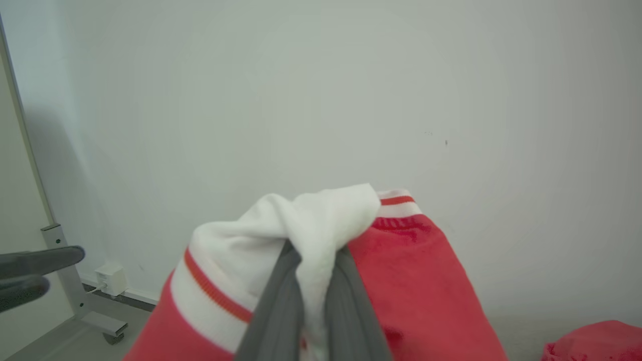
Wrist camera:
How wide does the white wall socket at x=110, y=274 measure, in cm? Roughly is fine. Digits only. 9
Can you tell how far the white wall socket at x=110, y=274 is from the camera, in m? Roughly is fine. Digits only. 0.77
